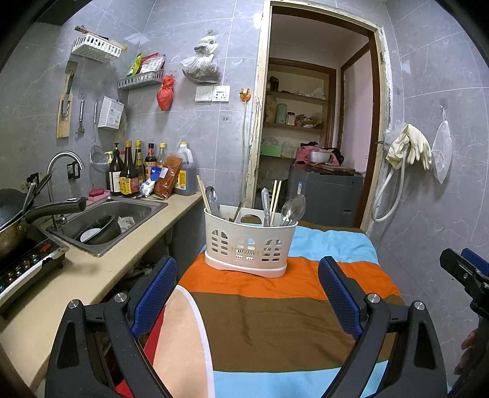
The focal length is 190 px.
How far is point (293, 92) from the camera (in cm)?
188.4
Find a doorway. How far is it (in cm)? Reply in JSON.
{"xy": [328, 134], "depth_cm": 188.6}
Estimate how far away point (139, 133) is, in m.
0.876
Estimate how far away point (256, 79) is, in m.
0.754
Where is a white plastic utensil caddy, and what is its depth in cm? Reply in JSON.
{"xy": [237, 246], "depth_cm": 36.4}
